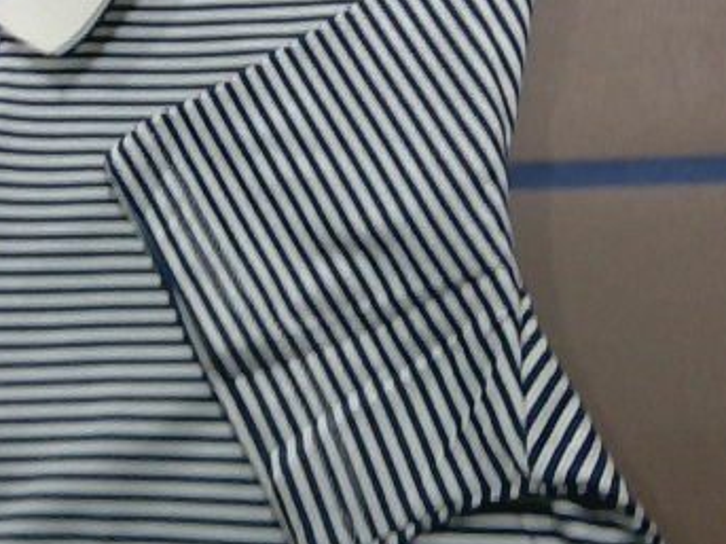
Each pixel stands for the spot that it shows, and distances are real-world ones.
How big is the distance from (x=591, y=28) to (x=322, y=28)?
0.09 m

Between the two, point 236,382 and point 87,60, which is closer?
point 236,382

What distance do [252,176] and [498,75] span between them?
8.9 cm

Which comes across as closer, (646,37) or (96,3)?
(646,37)

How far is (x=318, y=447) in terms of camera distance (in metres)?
0.31

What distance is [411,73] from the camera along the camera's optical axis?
1.077 ft

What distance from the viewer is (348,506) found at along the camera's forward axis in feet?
0.99

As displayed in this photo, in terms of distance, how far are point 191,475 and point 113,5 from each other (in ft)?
0.58

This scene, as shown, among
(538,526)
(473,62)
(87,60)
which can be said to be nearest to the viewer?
(538,526)

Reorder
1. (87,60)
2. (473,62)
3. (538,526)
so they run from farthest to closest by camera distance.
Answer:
(87,60) > (473,62) > (538,526)

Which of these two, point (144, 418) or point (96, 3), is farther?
point (96, 3)

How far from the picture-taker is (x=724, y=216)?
1.029 ft

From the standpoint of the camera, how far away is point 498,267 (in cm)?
31.1

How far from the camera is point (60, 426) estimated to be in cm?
32.5

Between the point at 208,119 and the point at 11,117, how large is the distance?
7.7 centimetres

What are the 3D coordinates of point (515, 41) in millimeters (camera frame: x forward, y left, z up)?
(326, -51, 78)

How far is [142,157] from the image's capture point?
1.103 feet

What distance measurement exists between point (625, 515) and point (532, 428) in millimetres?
36

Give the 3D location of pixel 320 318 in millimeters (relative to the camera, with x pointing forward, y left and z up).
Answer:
(314, 14, -15)

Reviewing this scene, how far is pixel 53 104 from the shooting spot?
0.35 m

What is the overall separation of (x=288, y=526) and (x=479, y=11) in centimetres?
17.9

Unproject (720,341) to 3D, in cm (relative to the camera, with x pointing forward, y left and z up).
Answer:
(30.6, -11.1, -2.1)

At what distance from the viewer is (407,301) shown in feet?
1.03
